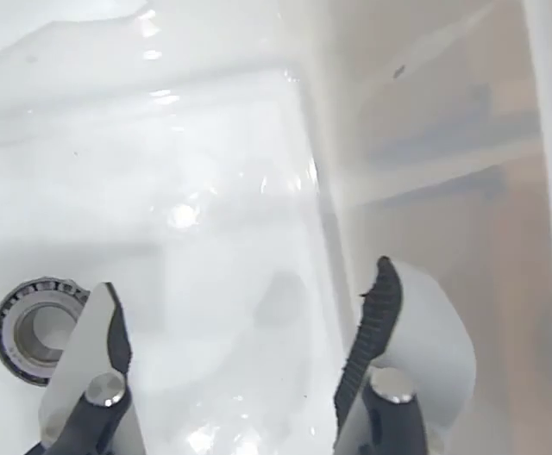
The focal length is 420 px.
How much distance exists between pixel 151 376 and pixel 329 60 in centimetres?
13.5

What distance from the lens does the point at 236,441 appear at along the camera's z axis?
0.160 metres

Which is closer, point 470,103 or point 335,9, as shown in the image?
point 470,103

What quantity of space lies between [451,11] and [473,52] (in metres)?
0.012

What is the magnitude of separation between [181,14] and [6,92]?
0.230ft

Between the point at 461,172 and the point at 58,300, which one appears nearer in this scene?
the point at 461,172

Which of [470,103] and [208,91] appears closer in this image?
[470,103]

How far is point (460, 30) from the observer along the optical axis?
0.329 ft

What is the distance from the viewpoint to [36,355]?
5.17 inches

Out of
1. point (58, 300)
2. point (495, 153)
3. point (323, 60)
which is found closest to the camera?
point (495, 153)

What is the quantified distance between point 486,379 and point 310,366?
0.074 meters

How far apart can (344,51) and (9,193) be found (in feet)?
0.417

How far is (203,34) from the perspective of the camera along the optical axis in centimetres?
16.2

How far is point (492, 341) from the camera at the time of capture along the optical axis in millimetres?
107

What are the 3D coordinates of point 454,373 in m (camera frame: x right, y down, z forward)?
(0.038, 0.031, 0.088)

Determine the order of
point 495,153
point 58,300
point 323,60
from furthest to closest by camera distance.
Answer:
point 323,60
point 58,300
point 495,153

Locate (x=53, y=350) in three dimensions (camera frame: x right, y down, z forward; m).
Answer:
(-0.081, 0.043, 0.137)

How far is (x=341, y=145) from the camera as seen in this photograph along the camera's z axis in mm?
163

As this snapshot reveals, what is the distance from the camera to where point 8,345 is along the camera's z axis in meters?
0.126

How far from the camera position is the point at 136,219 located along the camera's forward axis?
6.04 inches

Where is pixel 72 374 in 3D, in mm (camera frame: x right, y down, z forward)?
(-47, 33, 86)

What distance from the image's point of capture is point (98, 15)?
4.29 inches

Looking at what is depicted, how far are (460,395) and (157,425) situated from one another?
11.7cm
